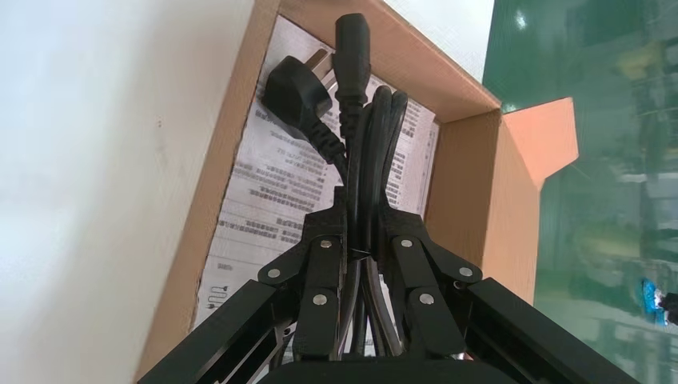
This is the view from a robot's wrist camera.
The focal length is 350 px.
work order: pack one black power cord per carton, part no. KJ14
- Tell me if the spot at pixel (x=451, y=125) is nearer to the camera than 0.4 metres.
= Yes.
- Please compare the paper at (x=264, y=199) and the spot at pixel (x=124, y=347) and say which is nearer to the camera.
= spot at pixel (x=124, y=347)
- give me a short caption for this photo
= gripper holding a power cord above a cardboard box
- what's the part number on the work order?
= KJ14
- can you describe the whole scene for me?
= a black robotic gripper has its fingers closed around a tied-up black power cord, with the plug and connector ends sticking up. behind it is an open cardboard box with a printed white sheet lying inside, resting on a pale surface. a shiny green floor shows off to the right.
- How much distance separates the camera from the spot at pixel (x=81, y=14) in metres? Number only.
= 0.146
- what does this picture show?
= a black two-finger gripper is holding a bundled black power cable over an open cardboard box with a printed sheet inside.
